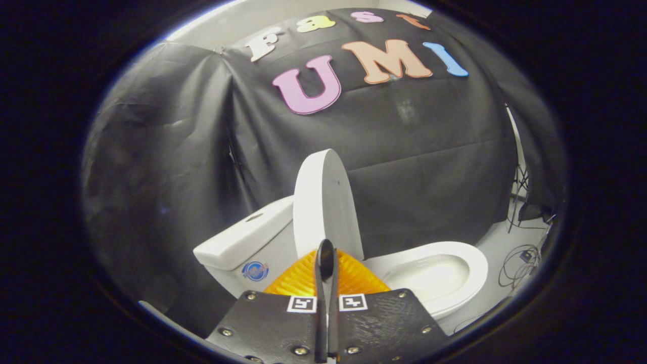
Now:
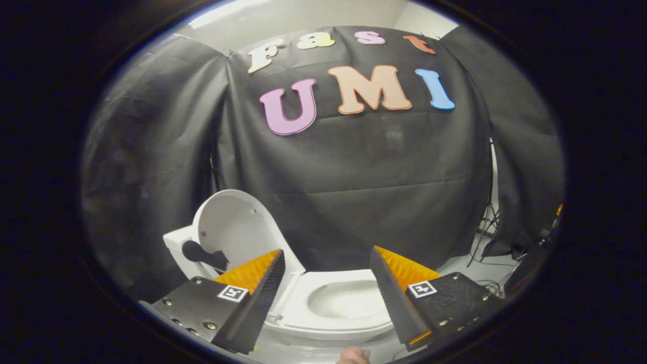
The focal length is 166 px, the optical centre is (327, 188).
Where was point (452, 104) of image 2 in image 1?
[465, 71]
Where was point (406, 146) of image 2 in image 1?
[438, 112]
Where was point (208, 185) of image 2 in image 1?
[233, 181]
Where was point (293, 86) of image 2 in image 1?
[308, 64]
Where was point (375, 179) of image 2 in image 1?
[416, 147]
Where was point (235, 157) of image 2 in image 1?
[258, 146]
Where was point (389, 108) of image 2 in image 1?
[413, 76]
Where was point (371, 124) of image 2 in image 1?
[399, 92]
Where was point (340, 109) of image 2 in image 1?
[367, 79]
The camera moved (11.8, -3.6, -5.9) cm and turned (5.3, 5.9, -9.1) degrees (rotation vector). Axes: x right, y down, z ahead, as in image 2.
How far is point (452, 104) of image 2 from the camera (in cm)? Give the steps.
Same point in image 1: (465, 71)
Lens distortion: too large to triangulate
Depth by eye ≈ 57.2 cm
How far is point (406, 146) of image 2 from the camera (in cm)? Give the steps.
Same point in image 1: (438, 112)
Lens distortion: too large to triangulate
Depth by eye ≈ 67.0 cm
